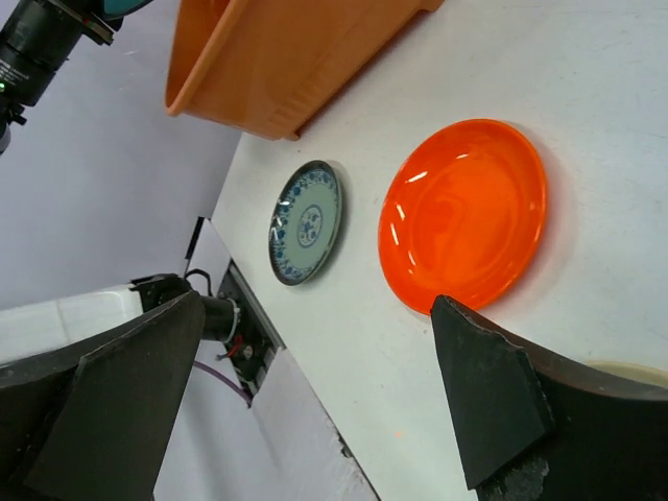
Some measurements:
### How far away does the spot at (546, 237) sit from the point where this was shot? In mm, please.
260 millimetres

### Which object lies further away from the lens, the spot at (285, 216) or the spot at (349, 327)?
the spot at (285, 216)

### Is the spot at (292, 219) less than 360 millimetres from the camera?
nope

### Next, the distance between the spot at (411, 220) and the spot at (349, 327). In mm, please.
123 millimetres

